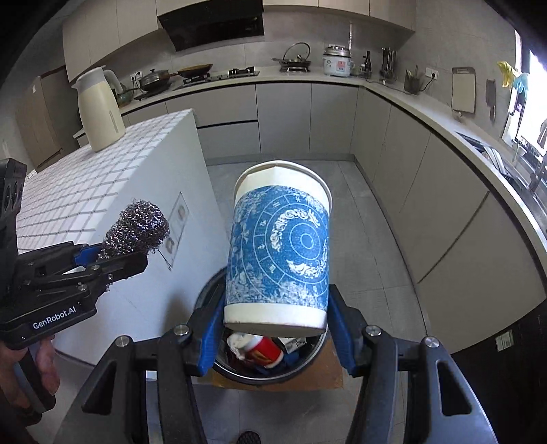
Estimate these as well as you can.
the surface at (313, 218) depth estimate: 11cm
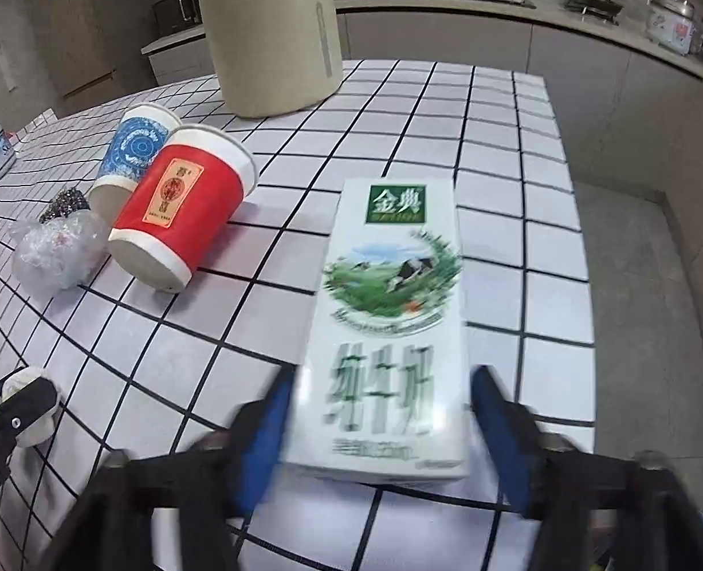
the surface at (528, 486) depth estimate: 6cm
